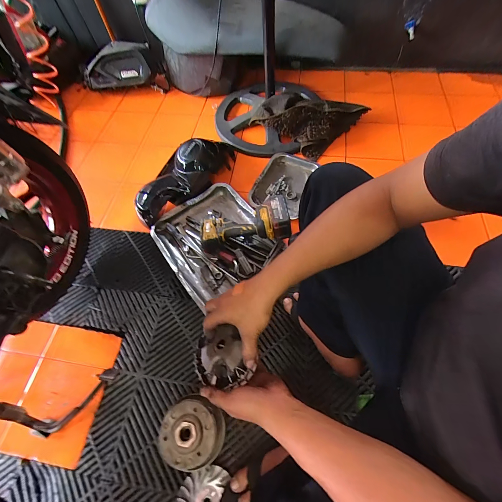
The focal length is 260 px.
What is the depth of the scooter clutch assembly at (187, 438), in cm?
54.3
